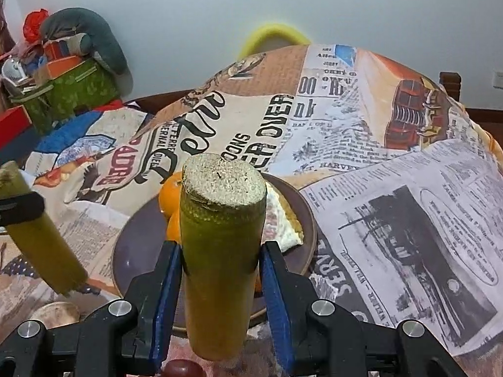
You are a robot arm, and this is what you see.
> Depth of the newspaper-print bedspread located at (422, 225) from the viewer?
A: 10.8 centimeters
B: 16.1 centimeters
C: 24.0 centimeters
C: 24.0 centimeters
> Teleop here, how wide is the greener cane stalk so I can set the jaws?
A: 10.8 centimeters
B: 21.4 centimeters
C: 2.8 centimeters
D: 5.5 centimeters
C: 2.8 centimeters
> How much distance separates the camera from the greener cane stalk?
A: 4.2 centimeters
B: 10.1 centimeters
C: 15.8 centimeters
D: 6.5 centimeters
B: 10.1 centimeters
